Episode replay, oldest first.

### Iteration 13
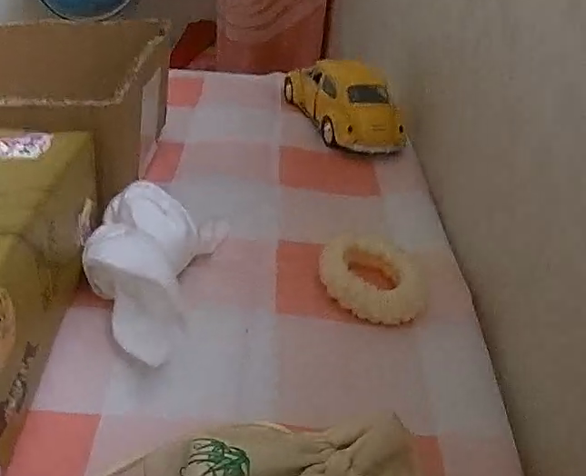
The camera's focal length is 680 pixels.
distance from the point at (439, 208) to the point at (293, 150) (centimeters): 9.4

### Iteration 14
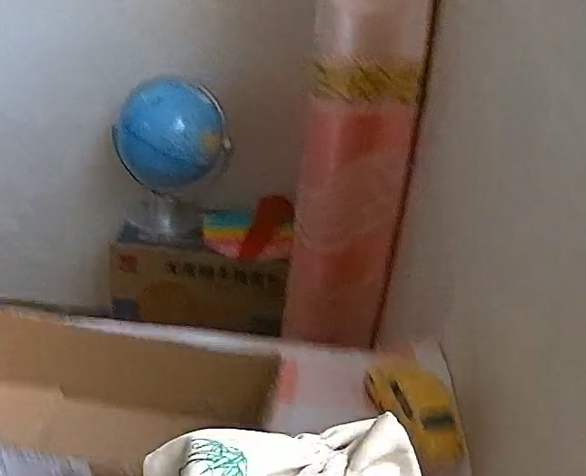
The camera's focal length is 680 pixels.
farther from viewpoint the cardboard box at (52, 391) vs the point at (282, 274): point at (282, 274)
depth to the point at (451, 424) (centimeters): 47.5
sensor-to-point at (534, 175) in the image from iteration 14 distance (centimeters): 45.3
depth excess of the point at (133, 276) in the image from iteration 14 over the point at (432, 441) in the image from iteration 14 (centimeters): 74.0
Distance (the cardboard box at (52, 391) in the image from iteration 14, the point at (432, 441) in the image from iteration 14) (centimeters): 28.6
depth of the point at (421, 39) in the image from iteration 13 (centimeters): 43.2
